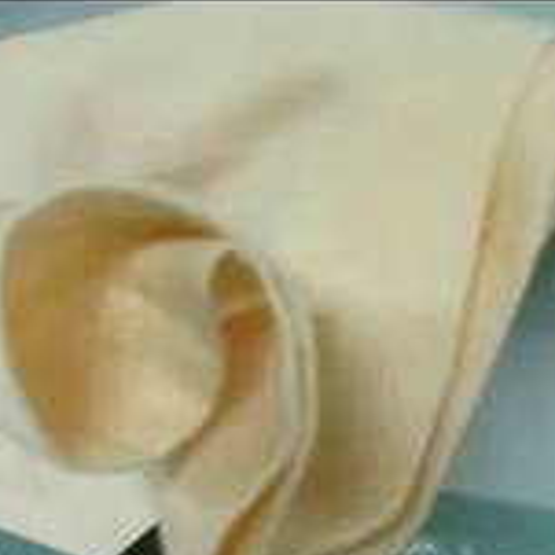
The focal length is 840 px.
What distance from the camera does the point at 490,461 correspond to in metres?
0.183

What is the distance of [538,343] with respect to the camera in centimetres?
16.7

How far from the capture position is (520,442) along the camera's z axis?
17.8 centimetres

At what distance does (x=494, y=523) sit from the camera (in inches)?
7.43

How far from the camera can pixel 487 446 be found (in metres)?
0.182

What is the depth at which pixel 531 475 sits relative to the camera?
0.179m
